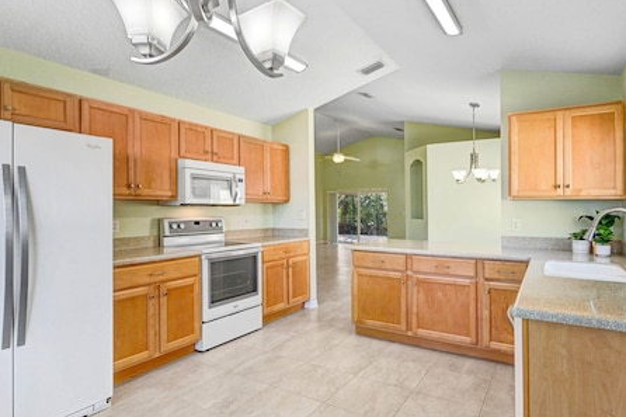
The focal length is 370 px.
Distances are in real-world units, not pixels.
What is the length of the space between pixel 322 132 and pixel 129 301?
7218 mm

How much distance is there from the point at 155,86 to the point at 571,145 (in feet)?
12.4

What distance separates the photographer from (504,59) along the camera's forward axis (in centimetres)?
318

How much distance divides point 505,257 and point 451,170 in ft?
15.2

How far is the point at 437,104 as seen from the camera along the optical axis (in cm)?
564

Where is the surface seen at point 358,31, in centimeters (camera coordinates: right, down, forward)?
(43, -162, 333)

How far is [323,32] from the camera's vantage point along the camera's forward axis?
3.28m

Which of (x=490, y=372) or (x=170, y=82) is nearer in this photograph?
(x=490, y=372)

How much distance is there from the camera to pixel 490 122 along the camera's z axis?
262 inches

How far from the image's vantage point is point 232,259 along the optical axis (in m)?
3.75

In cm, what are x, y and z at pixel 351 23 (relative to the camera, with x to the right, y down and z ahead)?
(35, -162, 319)

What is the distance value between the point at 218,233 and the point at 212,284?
78cm

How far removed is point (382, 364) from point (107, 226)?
233cm

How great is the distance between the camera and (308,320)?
4.32 meters

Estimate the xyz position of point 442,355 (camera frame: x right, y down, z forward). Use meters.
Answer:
(1.15, 1.30, 3.20)

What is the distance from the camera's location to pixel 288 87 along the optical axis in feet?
13.9

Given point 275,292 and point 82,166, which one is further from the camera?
point 275,292

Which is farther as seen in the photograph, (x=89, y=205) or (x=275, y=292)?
(x=275, y=292)

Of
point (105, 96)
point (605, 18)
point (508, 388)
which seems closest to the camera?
point (605, 18)

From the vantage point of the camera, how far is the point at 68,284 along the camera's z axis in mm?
2335

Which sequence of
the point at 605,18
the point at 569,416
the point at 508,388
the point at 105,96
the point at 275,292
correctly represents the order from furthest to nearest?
the point at 275,292
the point at 105,96
the point at 508,388
the point at 605,18
the point at 569,416

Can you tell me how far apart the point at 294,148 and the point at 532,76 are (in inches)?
114

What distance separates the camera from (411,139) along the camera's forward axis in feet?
27.5
